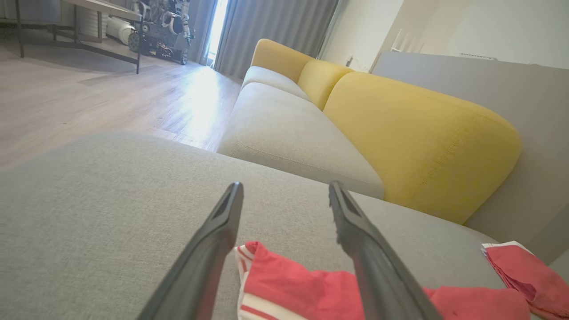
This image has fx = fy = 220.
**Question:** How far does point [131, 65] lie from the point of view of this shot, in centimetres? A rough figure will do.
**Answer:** 199 cm

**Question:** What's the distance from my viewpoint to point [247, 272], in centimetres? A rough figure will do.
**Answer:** 20 cm

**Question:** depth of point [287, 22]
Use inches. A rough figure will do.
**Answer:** 126 in

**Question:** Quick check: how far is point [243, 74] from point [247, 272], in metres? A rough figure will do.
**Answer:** 3.68 m

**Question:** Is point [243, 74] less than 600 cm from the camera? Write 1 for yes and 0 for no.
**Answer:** 1

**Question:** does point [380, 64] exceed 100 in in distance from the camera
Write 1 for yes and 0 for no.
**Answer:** 0

